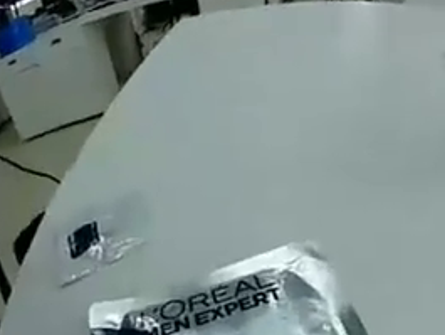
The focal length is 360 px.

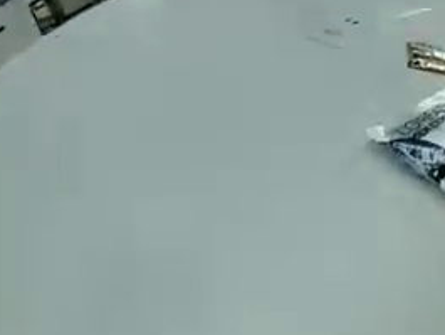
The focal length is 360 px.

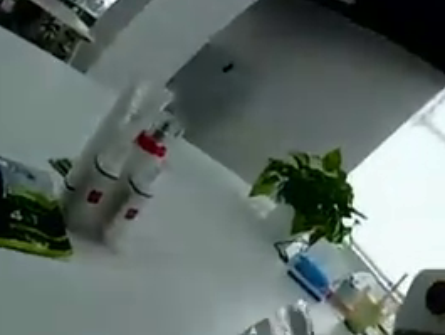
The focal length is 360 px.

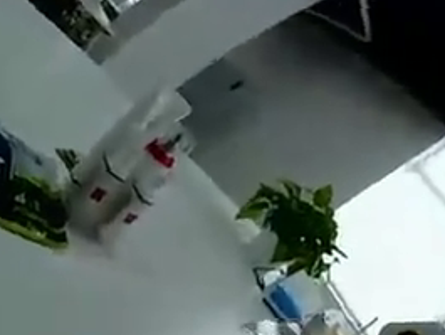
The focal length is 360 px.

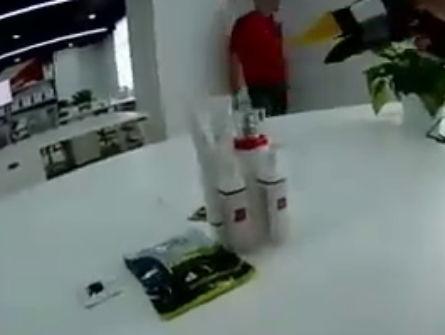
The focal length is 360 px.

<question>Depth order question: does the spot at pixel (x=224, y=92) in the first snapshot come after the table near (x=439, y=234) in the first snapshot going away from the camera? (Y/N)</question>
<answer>Y</answer>
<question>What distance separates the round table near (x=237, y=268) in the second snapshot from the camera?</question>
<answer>Its depth is about 183 mm.</answer>
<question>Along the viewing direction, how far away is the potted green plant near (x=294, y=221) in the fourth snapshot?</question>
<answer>Around 1184 mm.</answer>
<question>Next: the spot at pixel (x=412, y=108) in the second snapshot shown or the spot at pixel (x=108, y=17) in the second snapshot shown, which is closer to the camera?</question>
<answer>The spot at pixel (x=412, y=108) in the second snapshot shown is nearer.</answer>
